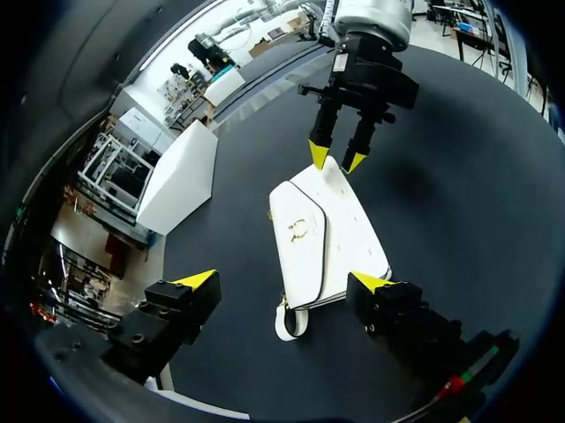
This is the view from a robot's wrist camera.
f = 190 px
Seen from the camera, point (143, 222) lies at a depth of 21.9 in.
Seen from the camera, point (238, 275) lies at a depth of 13.9 in.
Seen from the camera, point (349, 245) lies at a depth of 8.1 in.
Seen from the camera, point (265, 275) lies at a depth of 12.6 in.
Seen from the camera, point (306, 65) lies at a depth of 29.7 in.
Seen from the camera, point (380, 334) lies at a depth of 2.3 in.
